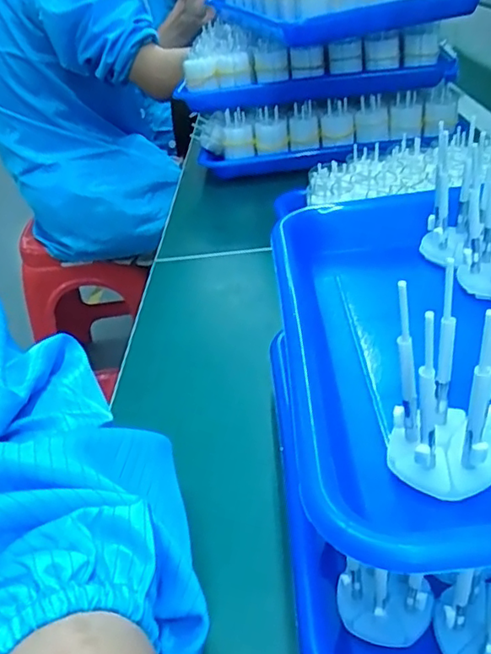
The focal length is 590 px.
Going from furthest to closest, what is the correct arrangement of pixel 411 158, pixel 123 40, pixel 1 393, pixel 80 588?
pixel 123 40 → pixel 411 158 → pixel 1 393 → pixel 80 588

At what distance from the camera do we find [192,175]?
0.76 m

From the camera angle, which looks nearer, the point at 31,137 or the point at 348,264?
the point at 348,264

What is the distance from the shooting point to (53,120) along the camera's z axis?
3.816ft

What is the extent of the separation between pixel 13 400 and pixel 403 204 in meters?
0.24

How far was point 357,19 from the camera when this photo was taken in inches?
24.37

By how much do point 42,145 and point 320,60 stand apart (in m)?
0.68

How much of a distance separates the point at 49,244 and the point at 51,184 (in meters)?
0.15

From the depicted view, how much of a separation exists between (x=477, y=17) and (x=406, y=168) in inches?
89.31

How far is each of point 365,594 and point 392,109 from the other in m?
0.60

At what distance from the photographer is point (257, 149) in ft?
2.38

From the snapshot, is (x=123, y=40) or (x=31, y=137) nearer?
(x=123, y=40)

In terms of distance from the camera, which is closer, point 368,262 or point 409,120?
point 368,262

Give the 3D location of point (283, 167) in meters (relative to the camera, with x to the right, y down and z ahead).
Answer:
(0.047, -0.197, 0.722)

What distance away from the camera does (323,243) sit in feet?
1.17

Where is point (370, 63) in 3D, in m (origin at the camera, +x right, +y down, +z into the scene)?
(0.147, -0.310, 0.688)

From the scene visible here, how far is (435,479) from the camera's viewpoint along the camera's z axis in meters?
0.20

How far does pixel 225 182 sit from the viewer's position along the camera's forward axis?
739 millimetres

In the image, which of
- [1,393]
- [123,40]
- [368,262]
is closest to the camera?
[1,393]

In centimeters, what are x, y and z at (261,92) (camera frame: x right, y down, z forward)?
(1.9, -28.0, 69.8)

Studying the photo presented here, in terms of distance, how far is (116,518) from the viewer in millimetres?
209

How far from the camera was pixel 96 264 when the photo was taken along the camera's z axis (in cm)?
134.5
